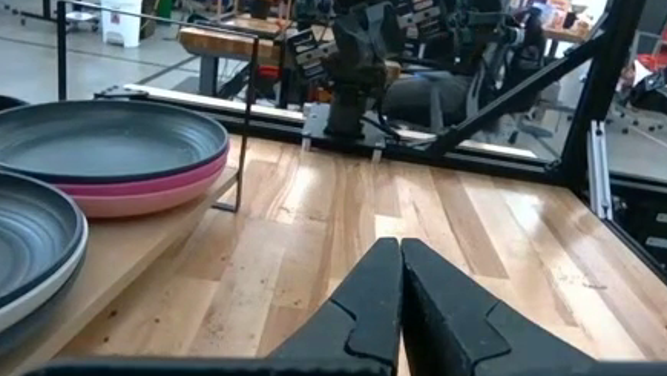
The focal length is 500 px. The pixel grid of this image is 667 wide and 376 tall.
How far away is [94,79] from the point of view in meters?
3.964

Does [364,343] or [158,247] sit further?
[158,247]

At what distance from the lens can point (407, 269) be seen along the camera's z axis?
8.7 centimetres

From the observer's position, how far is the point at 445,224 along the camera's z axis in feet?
1.902

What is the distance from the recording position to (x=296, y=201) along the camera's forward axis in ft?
1.903

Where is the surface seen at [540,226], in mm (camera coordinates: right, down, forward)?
(262, 48, 615)

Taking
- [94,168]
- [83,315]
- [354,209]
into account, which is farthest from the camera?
[354,209]

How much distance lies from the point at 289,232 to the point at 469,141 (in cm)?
45.6

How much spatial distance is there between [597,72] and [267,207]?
0.526 metres

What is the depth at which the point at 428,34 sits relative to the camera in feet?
1.926

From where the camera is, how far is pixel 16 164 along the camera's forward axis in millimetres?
402

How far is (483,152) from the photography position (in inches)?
32.01

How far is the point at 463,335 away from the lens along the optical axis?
0.064 m

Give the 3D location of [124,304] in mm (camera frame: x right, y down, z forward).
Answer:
(-152, 85, 373)

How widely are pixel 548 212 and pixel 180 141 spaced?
481 mm

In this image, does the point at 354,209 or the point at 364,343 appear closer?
the point at 364,343

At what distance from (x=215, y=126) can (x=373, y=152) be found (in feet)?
1.088

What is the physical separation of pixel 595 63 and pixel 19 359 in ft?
2.485

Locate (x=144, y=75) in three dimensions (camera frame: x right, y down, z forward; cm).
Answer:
(-160.8, -96.0, 430.0)

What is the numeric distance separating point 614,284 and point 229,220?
40.4 centimetres

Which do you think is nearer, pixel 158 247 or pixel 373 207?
pixel 158 247

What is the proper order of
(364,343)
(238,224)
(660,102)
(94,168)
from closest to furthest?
(364,343)
(94,168)
(238,224)
(660,102)

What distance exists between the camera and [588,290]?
48.5cm
